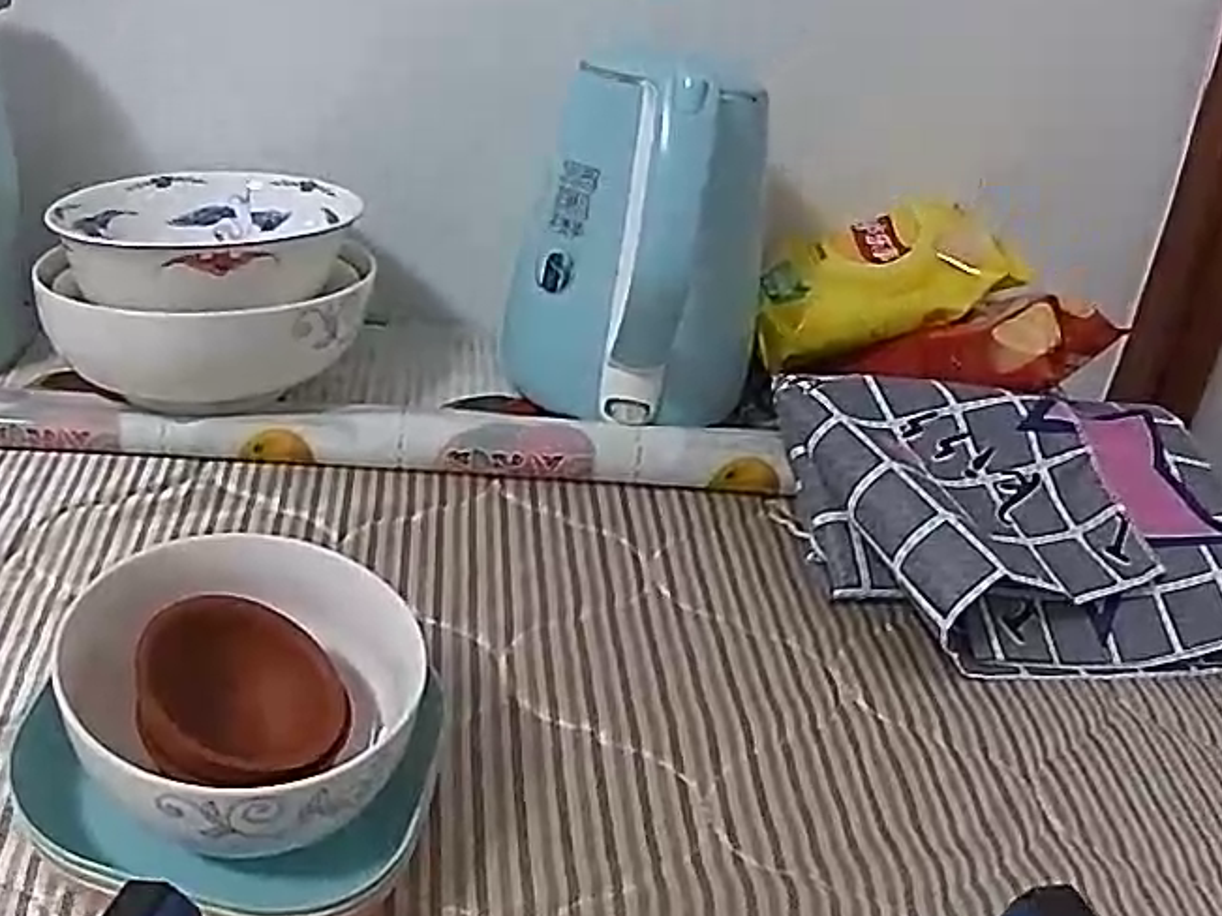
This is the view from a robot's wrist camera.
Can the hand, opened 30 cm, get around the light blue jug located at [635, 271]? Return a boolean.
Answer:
True
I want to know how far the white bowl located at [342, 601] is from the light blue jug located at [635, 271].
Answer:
23.5 cm.
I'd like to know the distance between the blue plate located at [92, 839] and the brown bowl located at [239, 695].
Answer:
7.0 cm.
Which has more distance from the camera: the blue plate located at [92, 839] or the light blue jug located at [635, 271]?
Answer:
The light blue jug.
